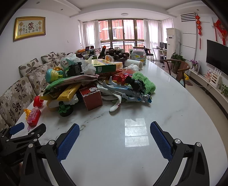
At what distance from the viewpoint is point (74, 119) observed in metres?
0.213

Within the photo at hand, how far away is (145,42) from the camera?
3388 millimetres

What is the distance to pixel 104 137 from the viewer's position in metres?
0.168

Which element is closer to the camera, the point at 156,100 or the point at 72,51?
the point at 156,100

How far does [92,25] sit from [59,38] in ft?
7.320

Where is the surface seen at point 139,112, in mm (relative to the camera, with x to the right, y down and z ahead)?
(64, 34, 218)

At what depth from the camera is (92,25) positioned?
9.620ft

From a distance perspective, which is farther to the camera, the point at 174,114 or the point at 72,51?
the point at 72,51

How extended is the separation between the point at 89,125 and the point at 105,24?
4623 mm

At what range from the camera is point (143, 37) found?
3363 millimetres

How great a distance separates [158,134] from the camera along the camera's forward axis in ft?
0.273

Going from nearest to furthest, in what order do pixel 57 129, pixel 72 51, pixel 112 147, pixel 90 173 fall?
pixel 90 173, pixel 112 147, pixel 57 129, pixel 72 51

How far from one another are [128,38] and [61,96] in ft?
14.757

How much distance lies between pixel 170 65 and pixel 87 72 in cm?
333.9

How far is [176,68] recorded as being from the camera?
88.29 inches

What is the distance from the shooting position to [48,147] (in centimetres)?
5.2

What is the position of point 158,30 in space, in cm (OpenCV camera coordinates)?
(207.0, -323.1, 278.9)
